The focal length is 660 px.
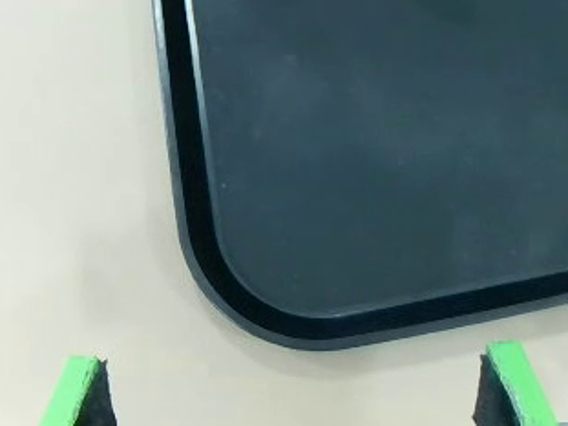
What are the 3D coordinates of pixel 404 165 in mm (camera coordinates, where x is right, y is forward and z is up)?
(52, 283, 20)

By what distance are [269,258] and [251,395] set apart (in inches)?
2.26

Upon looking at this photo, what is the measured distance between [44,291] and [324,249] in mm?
123

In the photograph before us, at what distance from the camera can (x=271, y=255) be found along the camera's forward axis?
27.6cm

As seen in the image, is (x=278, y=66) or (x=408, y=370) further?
(x=278, y=66)

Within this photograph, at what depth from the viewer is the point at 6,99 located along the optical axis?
296 millimetres

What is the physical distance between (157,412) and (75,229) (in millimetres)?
87

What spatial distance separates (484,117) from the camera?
0.940ft

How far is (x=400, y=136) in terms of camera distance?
0.285 meters

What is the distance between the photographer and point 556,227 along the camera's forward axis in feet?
0.903

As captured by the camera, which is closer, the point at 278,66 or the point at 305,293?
the point at 305,293

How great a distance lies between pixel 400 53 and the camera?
11.57 inches

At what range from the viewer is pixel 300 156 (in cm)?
28.4

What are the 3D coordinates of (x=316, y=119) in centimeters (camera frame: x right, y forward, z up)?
(1.4, 28.8, 4.1)

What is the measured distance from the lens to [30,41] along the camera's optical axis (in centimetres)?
30.2

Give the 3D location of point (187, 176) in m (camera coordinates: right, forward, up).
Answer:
(-0.040, 0.273, 0.015)

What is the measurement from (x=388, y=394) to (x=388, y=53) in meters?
0.150

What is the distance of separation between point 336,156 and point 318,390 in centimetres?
9.9

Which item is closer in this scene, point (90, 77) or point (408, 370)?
point (408, 370)

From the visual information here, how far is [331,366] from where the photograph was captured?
26.8cm

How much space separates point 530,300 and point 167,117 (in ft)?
0.558
